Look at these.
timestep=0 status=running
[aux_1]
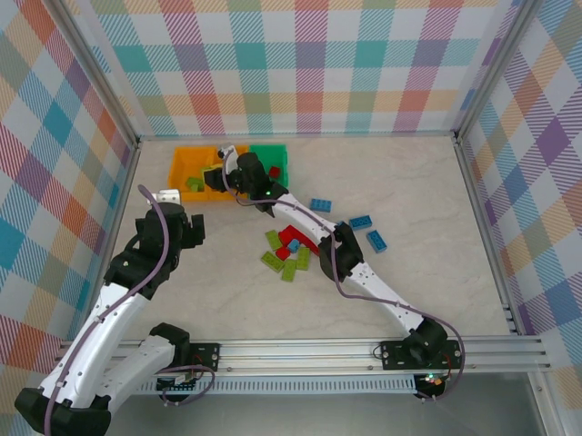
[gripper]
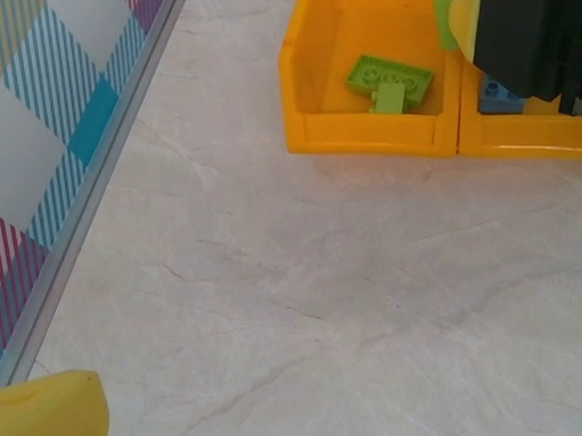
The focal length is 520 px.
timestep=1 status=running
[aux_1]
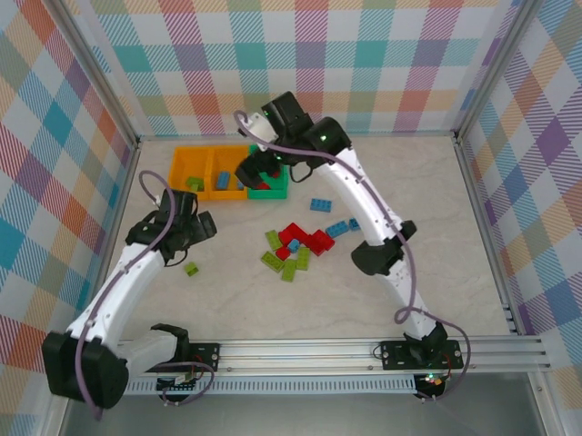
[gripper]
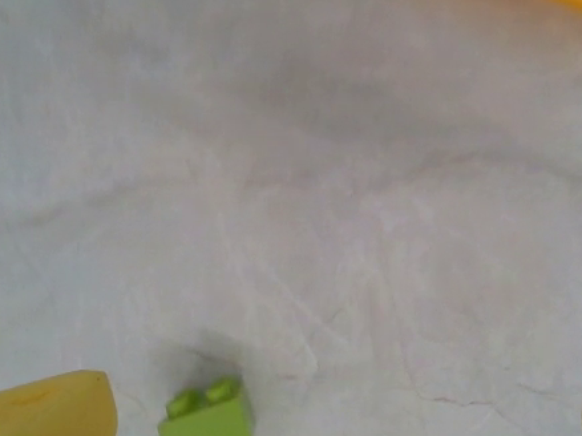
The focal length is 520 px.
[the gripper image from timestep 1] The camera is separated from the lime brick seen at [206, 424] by 0.198 m.
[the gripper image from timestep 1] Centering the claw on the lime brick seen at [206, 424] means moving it 0.053 m left and 0.091 m down.
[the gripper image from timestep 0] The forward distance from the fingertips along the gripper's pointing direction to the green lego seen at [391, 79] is 0.340 m.
